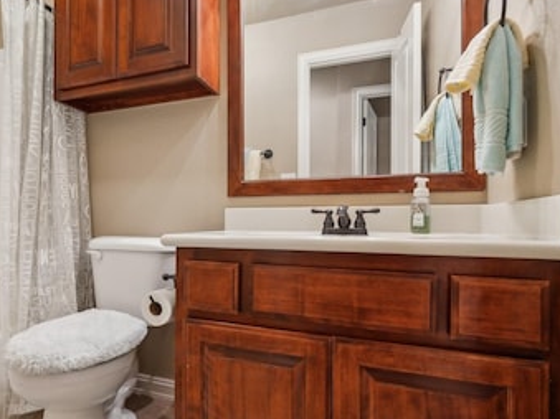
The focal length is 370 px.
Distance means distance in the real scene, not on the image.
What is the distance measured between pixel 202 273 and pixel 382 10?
1.18 m

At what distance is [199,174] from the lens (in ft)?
5.41

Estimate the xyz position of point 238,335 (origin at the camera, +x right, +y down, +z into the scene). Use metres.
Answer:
(-0.13, 0.36, 1.06)

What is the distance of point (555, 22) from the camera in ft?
3.38

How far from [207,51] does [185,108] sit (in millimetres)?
281

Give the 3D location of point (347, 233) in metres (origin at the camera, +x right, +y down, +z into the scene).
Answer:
(0.18, 0.07, 1.25)

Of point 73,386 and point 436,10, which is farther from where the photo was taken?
point 436,10

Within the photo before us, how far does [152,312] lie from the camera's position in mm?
1309

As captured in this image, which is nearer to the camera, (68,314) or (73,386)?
(73,386)

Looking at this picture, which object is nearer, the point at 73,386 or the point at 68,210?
the point at 73,386

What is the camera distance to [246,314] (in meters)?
1.07

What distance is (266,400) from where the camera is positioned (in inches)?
41.2

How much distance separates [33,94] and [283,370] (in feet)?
4.60

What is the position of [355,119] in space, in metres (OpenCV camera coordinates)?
(0.25, -0.34, 1.53)

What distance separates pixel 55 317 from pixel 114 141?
88cm

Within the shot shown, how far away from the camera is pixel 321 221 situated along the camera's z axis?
1529mm

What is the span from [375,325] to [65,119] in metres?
1.50

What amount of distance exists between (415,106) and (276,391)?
1.09 m

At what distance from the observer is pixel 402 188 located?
1495mm

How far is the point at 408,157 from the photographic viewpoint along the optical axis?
1502 millimetres

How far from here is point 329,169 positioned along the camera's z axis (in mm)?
1542
